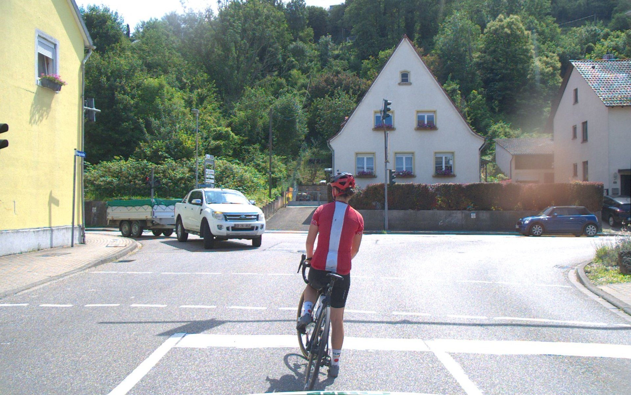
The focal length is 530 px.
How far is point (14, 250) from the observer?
44.1ft

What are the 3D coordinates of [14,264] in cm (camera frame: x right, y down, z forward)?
(-683, 148, 1186)

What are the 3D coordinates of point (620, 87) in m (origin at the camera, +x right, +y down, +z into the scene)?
(20.09, -6.79, 35.53)

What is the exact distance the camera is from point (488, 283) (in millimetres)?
9703

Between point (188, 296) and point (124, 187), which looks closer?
point (188, 296)

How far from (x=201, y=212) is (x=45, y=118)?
16.8 ft

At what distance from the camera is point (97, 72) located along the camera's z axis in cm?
4139

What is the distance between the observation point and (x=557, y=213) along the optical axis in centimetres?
2493

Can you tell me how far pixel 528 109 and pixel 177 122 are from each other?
47343mm

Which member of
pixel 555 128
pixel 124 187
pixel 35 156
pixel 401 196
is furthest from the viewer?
pixel 555 128

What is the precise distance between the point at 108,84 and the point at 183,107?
6.39 meters

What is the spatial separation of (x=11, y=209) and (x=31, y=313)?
7.24 m

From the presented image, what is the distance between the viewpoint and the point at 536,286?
953 cm

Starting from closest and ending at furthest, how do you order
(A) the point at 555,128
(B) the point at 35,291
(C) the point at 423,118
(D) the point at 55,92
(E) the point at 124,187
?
(B) the point at 35,291 < (D) the point at 55,92 < (E) the point at 124,187 < (C) the point at 423,118 < (A) the point at 555,128

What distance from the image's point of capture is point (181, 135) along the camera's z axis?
119 feet

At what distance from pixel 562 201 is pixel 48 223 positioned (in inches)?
983

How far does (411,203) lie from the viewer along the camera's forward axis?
1163 inches

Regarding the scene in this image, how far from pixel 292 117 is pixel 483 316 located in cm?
4829

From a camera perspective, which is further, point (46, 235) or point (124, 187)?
point (124, 187)

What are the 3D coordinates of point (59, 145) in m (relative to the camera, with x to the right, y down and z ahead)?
(-7.68, -1.35, 15.60)

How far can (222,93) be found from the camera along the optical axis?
217 feet

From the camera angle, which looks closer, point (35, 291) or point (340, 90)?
point (35, 291)

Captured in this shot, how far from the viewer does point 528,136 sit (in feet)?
197
